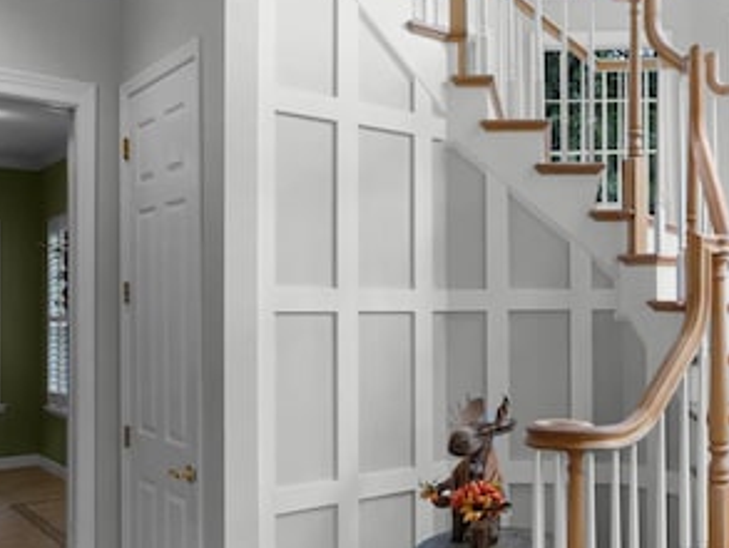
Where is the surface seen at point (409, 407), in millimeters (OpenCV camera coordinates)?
(192, 538, 3337)

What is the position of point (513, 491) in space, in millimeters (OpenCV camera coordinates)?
(632, 917, 3389)

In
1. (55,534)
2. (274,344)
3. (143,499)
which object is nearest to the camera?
(274,344)

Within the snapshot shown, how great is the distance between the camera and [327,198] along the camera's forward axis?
3.17 meters

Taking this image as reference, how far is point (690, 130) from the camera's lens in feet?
9.31

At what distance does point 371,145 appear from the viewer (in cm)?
329

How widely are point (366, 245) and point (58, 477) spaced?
572 cm

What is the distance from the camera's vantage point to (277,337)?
3.04m

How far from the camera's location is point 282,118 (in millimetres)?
3077

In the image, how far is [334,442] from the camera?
315 cm

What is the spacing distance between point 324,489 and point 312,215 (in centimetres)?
101

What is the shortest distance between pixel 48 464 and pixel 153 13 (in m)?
5.94

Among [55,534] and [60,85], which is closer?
[60,85]

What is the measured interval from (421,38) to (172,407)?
1760 mm

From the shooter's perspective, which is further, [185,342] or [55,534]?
[55,534]

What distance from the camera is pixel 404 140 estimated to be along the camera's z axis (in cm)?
336

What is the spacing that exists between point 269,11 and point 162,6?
618mm

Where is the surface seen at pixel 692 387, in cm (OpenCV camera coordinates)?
(108, 37, 256)

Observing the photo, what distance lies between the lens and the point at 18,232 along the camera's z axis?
337 inches

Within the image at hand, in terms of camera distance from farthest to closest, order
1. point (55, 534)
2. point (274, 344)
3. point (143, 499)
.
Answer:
1. point (55, 534)
2. point (143, 499)
3. point (274, 344)

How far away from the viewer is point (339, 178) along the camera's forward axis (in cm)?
318

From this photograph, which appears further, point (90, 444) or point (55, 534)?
point (55, 534)

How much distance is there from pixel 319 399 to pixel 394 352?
0.37m
